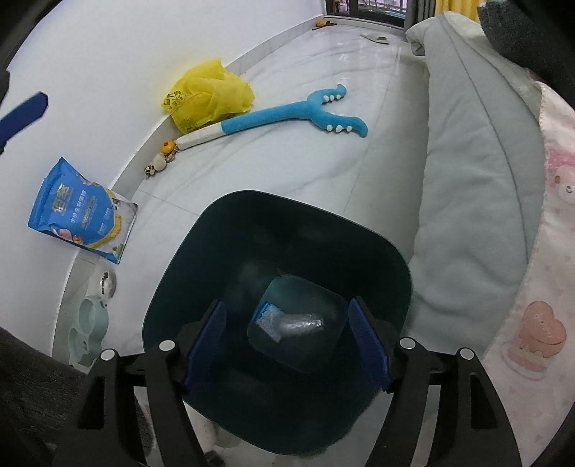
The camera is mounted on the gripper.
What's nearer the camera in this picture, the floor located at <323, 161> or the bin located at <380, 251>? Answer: the bin
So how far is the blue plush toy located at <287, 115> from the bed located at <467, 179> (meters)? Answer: 0.615 m
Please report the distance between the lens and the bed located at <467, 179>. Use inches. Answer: 5.6 in
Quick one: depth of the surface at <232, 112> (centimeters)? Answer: 65.2 cm
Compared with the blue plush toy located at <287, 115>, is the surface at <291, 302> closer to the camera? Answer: yep
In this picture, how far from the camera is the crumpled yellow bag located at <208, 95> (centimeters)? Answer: 57.1 cm
